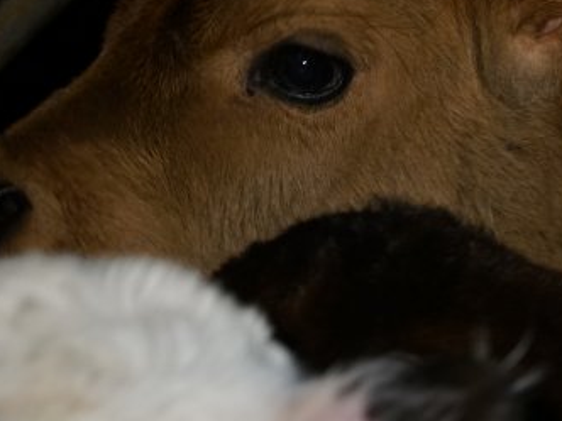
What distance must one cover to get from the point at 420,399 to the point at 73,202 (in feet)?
4.56

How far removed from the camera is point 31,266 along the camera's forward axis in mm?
1706

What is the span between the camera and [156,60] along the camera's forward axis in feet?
9.01

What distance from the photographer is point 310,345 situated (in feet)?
6.56

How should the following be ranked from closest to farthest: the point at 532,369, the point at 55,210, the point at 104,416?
1. the point at 104,416
2. the point at 532,369
3. the point at 55,210

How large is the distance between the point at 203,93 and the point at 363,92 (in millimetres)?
243

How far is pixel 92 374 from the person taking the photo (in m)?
1.48

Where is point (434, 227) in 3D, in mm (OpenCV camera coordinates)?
(190, 21, 2230)

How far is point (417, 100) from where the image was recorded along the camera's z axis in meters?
2.77

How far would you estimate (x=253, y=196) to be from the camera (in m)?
2.74

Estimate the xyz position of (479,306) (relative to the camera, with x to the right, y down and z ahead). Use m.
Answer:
(0.23, 0.11, 2.10)

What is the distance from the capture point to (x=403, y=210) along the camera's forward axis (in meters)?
2.27

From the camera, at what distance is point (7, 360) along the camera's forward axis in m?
1.52

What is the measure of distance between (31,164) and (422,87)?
2.00 ft

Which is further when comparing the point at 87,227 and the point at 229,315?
the point at 87,227

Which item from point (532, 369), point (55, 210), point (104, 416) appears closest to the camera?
point (104, 416)

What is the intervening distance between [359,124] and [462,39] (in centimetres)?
21

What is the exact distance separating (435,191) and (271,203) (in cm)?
26

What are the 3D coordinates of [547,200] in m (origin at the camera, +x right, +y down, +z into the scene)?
(0.42, -0.02, 2.83)

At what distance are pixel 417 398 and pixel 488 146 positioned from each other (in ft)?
4.64

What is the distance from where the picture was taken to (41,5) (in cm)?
256

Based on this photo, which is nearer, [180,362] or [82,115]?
[180,362]

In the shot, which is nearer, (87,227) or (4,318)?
(4,318)
